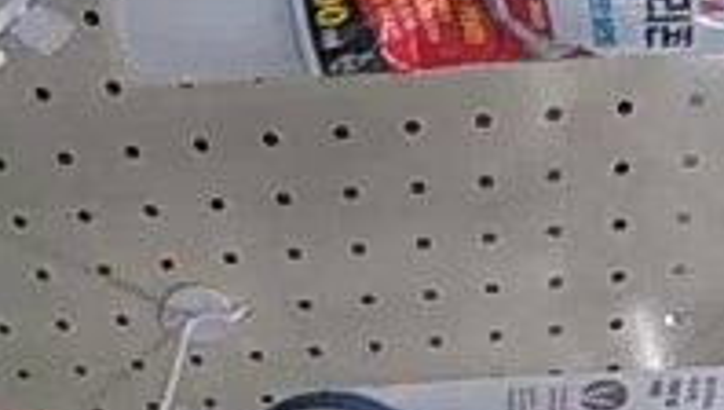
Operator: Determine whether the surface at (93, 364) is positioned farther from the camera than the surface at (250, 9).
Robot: yes
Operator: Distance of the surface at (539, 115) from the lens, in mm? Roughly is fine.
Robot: 318 mm
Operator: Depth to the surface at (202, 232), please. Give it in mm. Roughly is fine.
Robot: 356 mm
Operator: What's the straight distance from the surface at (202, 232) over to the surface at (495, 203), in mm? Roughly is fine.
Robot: 128 mm
